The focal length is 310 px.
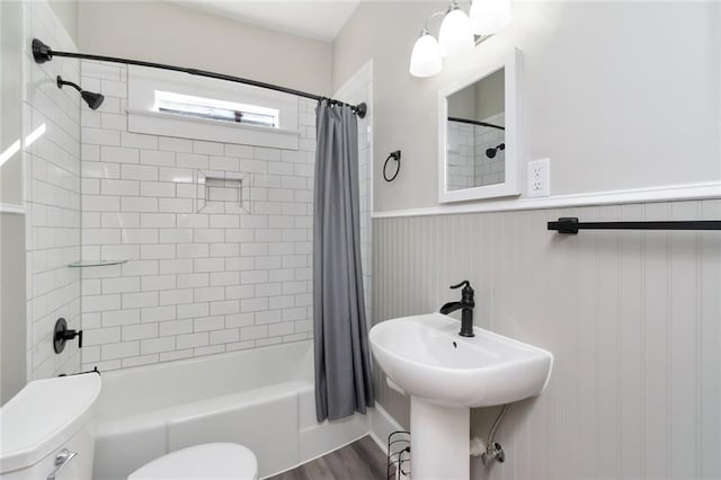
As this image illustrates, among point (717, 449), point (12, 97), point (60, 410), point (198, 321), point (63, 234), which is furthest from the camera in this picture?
point (198, 321)

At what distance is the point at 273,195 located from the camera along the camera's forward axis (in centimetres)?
244

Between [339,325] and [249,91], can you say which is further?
[249,91]

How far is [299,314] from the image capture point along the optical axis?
99.8 inches

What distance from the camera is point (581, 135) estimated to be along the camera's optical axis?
917mm

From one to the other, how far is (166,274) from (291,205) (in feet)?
3.29

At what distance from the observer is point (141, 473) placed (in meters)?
1.19

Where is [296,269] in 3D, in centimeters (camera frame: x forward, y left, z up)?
(254, 52, -24)

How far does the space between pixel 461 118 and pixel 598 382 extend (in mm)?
1066

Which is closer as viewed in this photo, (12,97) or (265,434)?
(12,97)

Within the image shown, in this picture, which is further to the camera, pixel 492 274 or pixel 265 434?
pixel 265 434

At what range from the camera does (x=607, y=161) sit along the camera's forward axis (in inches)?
33.8

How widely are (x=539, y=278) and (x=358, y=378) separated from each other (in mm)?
1275

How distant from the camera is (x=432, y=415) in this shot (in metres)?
1.13

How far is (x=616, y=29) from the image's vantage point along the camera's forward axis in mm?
837

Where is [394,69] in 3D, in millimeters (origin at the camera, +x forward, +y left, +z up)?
(1809, -201, 996)

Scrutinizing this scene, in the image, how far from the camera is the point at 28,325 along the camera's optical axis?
50.6 inches

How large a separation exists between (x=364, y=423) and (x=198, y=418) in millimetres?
975

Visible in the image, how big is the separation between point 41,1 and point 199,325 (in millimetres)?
1920

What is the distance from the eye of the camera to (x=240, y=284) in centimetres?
234

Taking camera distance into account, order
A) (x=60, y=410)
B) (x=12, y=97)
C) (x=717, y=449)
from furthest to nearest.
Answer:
(x=12, y=97) → (x=60, y=410) → (x=717, y=449)

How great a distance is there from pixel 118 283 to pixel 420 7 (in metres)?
2.42

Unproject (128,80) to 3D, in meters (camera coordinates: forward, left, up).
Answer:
(2.02, 1.51, 1.04)
